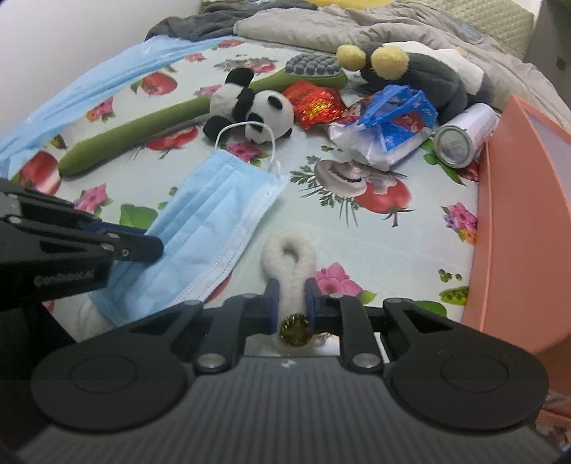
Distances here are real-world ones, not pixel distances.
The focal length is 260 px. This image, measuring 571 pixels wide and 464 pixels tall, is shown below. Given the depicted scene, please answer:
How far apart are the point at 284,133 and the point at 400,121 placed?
0.464 ft

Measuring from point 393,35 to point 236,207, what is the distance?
21.99 inches

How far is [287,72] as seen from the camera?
352 mm

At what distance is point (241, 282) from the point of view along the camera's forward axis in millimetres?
183

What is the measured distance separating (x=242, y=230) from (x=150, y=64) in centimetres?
52.1

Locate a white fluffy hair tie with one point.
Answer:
(288, 250)

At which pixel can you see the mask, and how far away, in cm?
(214, 203), 21.0 cm

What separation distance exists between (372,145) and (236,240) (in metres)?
0.174

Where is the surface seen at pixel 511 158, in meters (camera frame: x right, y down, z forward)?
(0.223, -0.062, 0.192)

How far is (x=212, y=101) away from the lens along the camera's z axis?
28.2 cm

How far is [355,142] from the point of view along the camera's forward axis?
269 mm

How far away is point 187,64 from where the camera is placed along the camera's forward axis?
0.433 meters

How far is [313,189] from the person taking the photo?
0.816 ft

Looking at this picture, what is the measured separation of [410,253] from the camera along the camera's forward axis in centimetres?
20.6

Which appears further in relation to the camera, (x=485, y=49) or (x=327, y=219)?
(x=485, y=49)

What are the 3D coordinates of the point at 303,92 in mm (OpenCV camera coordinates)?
(18, -171, 329)

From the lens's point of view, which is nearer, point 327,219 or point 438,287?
point 438,287

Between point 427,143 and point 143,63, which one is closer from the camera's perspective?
point 427,143

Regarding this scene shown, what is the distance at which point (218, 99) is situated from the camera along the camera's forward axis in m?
0.278
